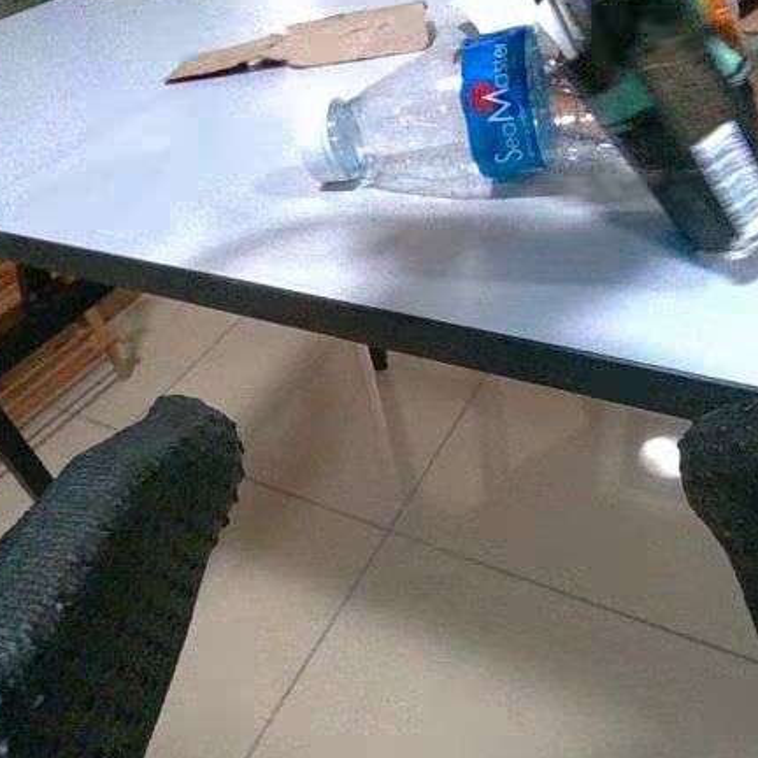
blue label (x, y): (474, 116)
